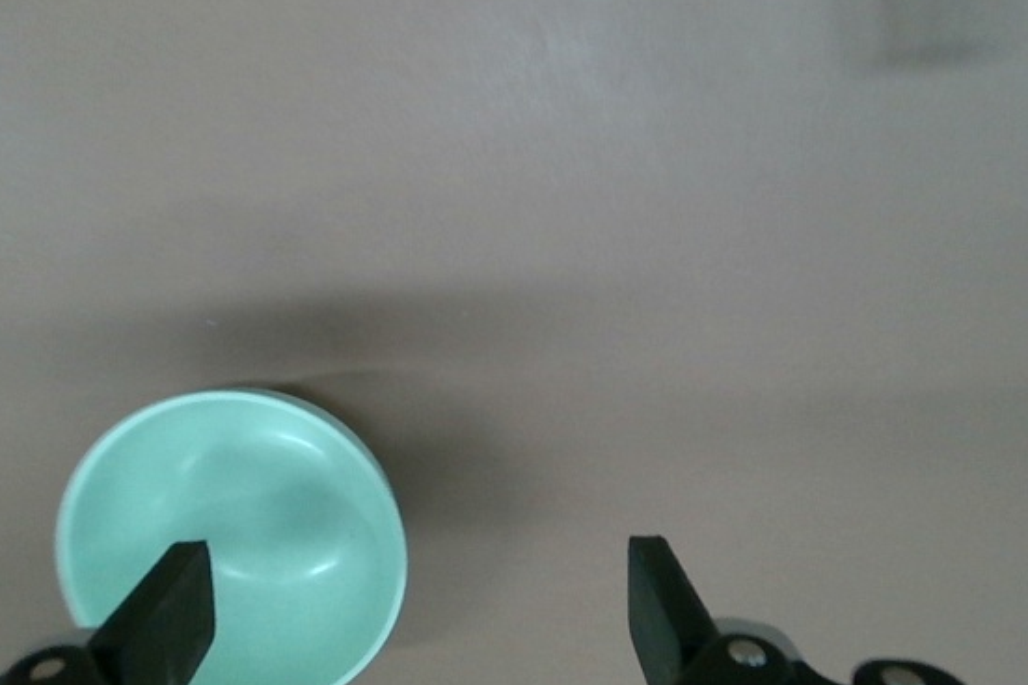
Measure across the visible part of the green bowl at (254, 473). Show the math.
Physical span ≈ 13.5 cm
Edge pixels: (102, 437), (373, 654)
Span in the image = √((373 − 102)² + (654 − 437)²) = 347 px
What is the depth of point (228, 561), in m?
0.32
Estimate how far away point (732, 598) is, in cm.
32.9
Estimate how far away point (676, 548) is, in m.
0.33
